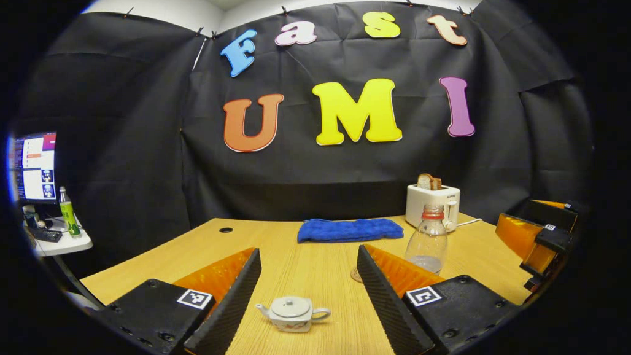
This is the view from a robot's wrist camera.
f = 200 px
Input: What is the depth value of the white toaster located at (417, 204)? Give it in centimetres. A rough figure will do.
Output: 58 centimetres.
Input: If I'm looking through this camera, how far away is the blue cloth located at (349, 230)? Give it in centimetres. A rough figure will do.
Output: 59 centimetres.
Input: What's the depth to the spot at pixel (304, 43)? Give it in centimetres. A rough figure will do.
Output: 76 centimetres.
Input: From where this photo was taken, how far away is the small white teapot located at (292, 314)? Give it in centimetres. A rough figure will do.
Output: 19 centimetres.
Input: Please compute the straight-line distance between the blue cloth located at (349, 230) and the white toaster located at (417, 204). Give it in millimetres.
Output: 243 millimetres.
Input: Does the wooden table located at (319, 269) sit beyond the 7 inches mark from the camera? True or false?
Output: True.
